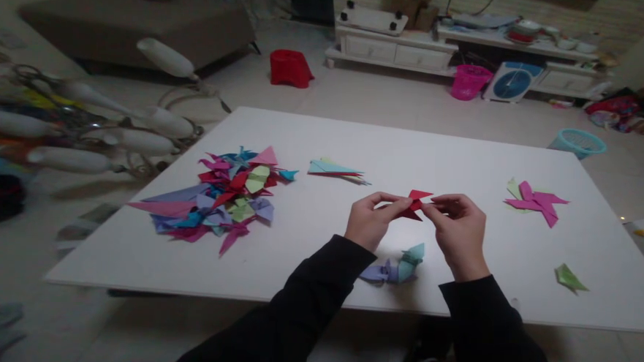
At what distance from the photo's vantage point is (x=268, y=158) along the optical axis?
63.6 cm

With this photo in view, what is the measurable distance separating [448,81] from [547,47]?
69.8cm

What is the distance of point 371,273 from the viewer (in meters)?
0.410

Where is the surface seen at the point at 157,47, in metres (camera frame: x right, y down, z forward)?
(-0.517, -0.584, 0.991)

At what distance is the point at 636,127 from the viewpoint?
1221 mm

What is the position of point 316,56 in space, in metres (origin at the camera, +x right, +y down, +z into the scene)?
(-0.016, -1.313, 1.977)

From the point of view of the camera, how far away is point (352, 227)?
11.61 inches

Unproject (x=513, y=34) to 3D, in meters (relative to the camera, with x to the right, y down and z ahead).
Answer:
(1.244, -1.294, 1.256)

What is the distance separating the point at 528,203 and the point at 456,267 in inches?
17.97

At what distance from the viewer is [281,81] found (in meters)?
1.772

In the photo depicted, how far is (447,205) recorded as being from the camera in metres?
0.292

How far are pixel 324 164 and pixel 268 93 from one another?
4.660ft

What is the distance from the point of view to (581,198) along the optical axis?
0.456 meters

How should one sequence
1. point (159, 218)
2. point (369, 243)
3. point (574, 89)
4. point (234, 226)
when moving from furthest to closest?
point (574, 89) > point (159, 218) > point (234, 226) > point (369, 243)

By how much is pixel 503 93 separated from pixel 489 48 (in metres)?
0.406

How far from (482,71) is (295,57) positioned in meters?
1.359

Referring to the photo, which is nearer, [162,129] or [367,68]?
[162,129]

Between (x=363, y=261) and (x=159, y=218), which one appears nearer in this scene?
(x=363, y=261)

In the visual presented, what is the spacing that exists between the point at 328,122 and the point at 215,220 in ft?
1.424

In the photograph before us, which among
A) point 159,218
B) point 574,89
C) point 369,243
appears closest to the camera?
point 369,243

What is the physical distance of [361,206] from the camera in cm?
31.8

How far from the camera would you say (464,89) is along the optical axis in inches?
61.18
